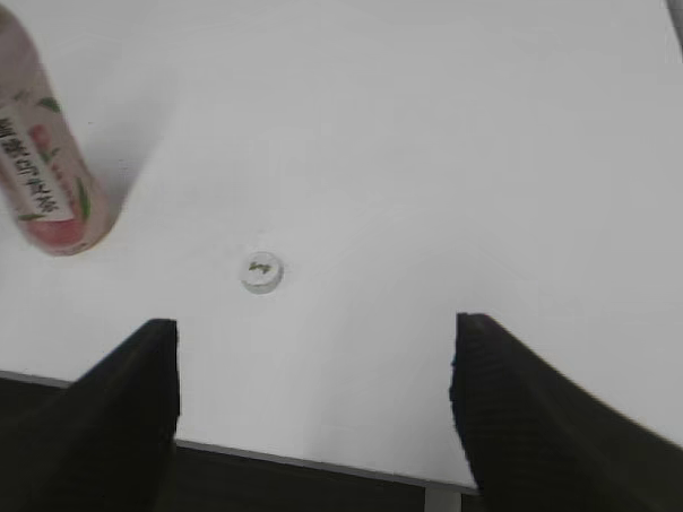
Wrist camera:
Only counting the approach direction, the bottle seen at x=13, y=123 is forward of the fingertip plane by 24.7 centimetres.
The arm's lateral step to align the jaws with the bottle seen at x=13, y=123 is 18.2 centimetres to the left.
